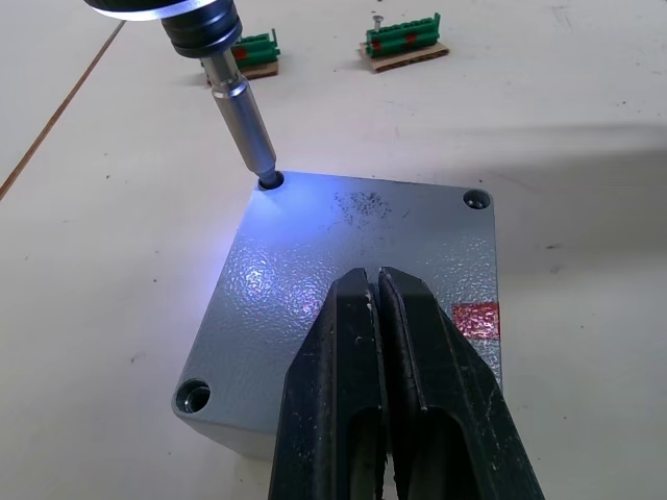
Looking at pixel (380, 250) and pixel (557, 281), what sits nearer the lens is pixel (380, 250).
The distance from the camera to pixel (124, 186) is 20.1 cm.
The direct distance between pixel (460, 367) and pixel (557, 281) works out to 12.1 cm.
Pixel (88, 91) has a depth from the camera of 24.7 cm.
